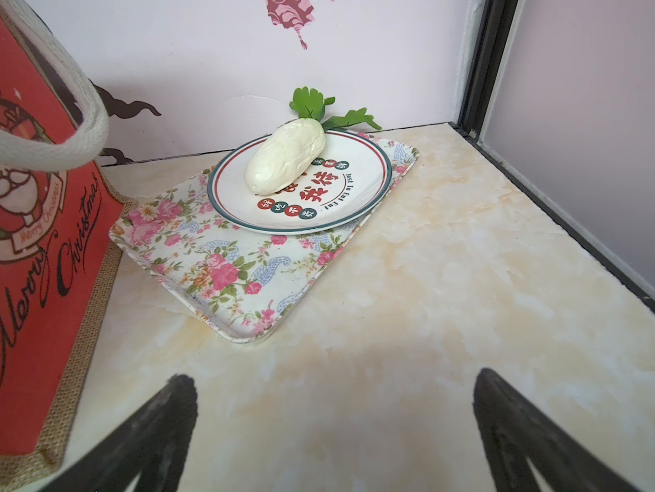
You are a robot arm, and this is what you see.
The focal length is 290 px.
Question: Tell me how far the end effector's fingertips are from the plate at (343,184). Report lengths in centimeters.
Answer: Roughly 25.2 cm

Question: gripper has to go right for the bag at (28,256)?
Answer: No

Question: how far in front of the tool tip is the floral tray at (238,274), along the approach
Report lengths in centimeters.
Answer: Roughly 14.3 cm

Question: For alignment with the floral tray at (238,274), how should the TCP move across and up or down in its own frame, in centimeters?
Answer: Left 8.5 cm, then down 5.8 cm

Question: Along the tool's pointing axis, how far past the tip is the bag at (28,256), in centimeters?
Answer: Roughly 9.9 cm

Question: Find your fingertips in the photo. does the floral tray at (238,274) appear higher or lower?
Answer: Higher

